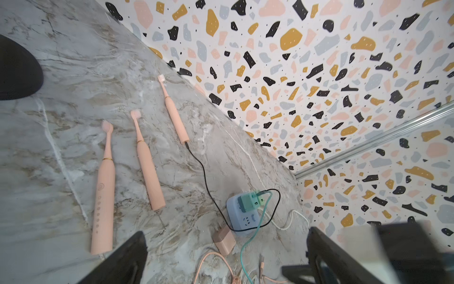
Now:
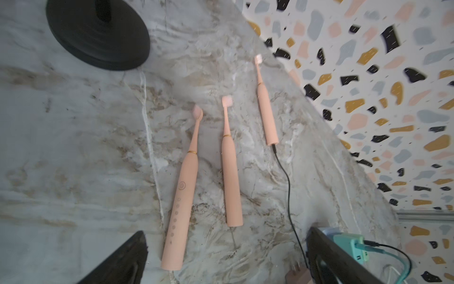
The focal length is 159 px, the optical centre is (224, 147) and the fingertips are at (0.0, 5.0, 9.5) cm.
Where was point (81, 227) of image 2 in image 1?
out of view
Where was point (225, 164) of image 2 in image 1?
[142, 164]
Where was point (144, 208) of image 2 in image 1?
[64, 214]
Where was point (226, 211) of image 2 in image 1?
[150, 200]
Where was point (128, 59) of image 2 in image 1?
[18, 88]
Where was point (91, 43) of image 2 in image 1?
out of view
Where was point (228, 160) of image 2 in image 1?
[144, 160]
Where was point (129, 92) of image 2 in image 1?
[25, 117]
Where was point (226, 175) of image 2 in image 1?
[144, 172]
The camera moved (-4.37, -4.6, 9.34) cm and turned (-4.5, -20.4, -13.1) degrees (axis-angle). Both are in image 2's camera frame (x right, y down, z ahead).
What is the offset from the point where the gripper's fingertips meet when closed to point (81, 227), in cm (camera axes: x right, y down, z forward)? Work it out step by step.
Match in image 1: out of view, so can't triangulate
Depth by eye ≈ 16.4 cm
Right of the camera ≈ -14.7 cm
Down from the camera ≈ 7.7 cm
Offset = (right, down, depth) − fingertips = (-14.7, 7.7, 16.4) − (0.0, 5.0, 9.5) = (-14.7, 2.7, 6.9) cm
Would closing now pinch that exact spot? no
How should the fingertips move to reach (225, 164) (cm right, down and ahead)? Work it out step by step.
Match in image 1: (142, 164)
Lens distortion: small
With the camera's turn undone = (142, 164) rotated by (4.5, 20.4, 13.1) degrees = (204, 139)
Parallax in y = 139 − 164 = -25 px
Pixels from centre = 139 − 147 = -8 px
Depth = (focal length × move down − pixels from centre × move ahead) ÷ parallax = (159 × (-4.6) − (-8) × 9.34) ÷ (-25) = (-731.4 − (-74.72)) ÷ (-25) = -656.68 ÷ (-25) = 26.3 cm
Right of the camera ≈ 0.1 cm
Down from the camera ≈ 2.6 cm
Offset = (right, down, depth) − fingertips = (0.1, 2.6, 26.3) − (0.0, 5.0, 9.5) = (0.1, -2.4, 16.8) cm
Would closing now pinch that exact spot? no
